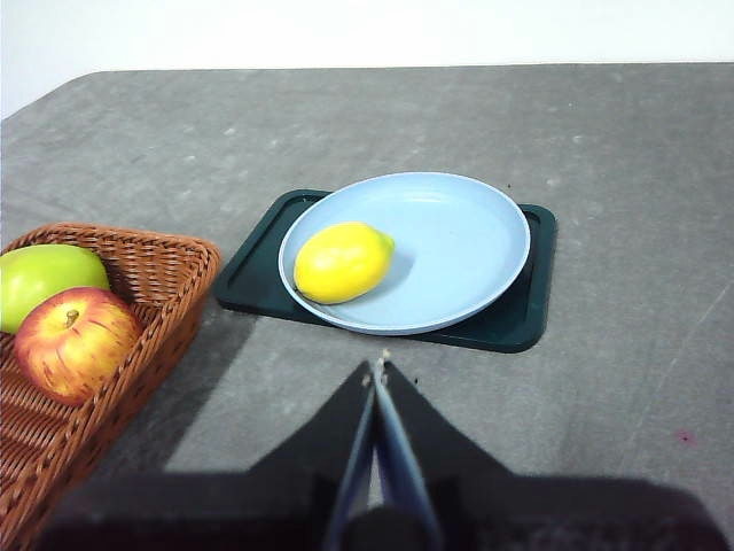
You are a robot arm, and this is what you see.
Which side should I shove the black tray near (510, 324) from, left or right, so it slides out of the frame across the more distant side edge? Right
Should a planner that only sees the right half of the picture be able to grasp the black tray near (510, 324)? Yes
